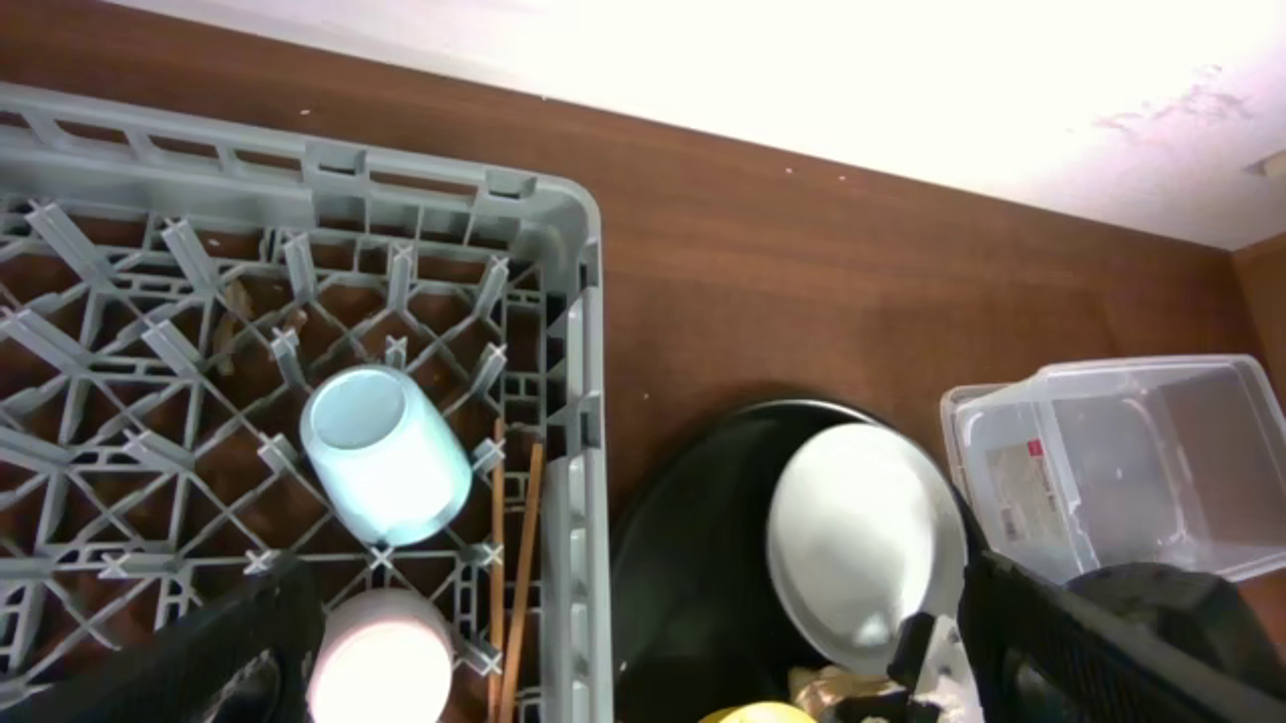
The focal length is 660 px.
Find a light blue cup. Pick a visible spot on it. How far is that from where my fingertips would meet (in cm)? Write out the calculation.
Where the fingertips would meet: pixel (637, 593), depth ≈ 9.5 cm
Light blue cup: pixel (382, 444), depth ≈ 30.2 cm
Forward = object depth − fingertip depth = 30.2 − 9.5 = 20.7 cm
Right of the fingertips ≈ -12.0 cm
Down from the fingertips ≈ 0.4 cm
Straight-line distance = √(forward² + right² + down²) = √(20.7² + (-12.0)² + 0.4²) = 23.9 cm
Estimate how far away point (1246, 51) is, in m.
0.518
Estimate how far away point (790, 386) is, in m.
0.544
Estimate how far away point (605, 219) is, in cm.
52.9
